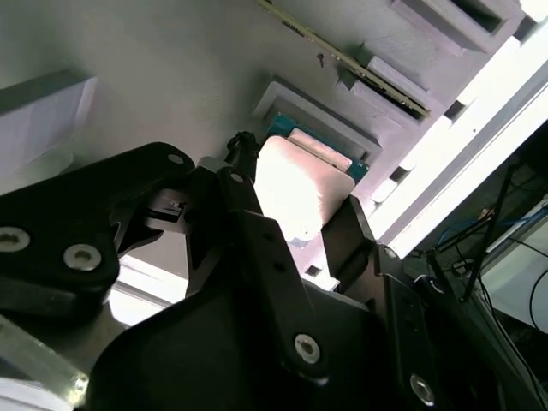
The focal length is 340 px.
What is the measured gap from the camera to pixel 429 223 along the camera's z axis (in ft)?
0.633

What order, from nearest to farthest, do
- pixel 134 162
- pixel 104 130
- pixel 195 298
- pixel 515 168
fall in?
pixel 195 298
pixel 134 162
pixel 104 130
pixel 515 168

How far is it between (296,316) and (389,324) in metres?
0.027

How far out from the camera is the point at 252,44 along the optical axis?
0.142 meters

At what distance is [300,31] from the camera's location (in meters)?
0.127

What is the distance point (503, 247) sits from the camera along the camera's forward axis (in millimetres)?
1086

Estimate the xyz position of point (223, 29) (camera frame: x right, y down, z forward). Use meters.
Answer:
(-0.020, -0.071, 0.139)

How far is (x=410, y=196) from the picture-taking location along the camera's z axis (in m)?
0.185

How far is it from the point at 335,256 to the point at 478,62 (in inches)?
4.01

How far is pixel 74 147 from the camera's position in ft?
0.554

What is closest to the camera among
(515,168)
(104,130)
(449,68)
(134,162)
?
(134,162)

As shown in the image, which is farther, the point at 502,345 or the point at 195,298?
the point at 502,345

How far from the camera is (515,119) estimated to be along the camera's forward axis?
161mm

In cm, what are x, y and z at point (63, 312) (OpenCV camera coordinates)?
(-3.8, 2.0, 6.1)

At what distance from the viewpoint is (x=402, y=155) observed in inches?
6.48

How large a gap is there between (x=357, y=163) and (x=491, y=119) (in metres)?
0.074

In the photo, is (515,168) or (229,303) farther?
(515,168)

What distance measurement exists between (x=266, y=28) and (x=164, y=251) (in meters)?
0.135

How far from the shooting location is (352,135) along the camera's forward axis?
0.148 meters

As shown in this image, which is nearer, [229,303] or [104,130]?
[229,303]

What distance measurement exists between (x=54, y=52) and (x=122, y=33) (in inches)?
1.28

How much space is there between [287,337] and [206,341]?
0.62 inches

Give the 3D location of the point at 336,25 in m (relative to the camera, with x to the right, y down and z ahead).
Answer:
(0.026, -0.072, 0.136)
